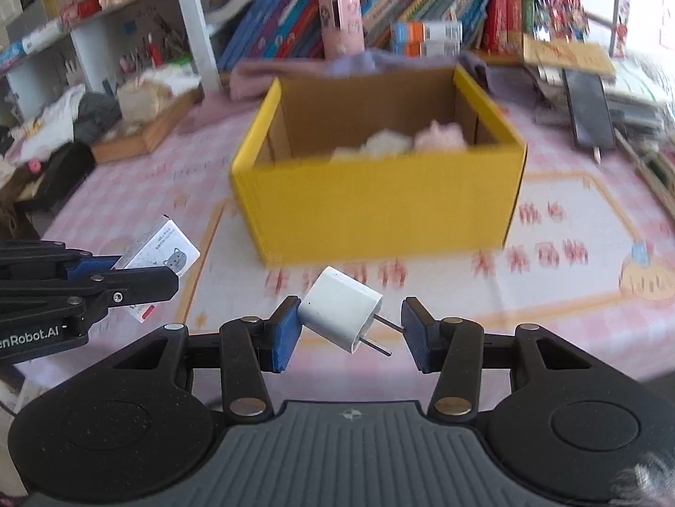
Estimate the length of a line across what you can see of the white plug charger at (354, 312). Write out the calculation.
Real size ≈ 2.6 cm
Endpoints: (335, 345), (369, 288)
Size in the image = √((369 − 335)² + (345 − 288)²) = 66 px
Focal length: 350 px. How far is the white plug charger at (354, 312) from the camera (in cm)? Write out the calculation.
Distance from the camera = focal length × real size ÷ size in the image = 350 × 2.6 ÷ 66 = 13.8 cm
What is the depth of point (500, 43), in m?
0.68
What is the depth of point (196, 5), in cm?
56.2
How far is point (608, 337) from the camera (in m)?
0.24
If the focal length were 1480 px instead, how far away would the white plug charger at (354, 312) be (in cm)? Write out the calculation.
Distance from the camera = focal length × real size ÷ size in the image = 1480 × 2.6 ÷ 66 = 58.3 cm
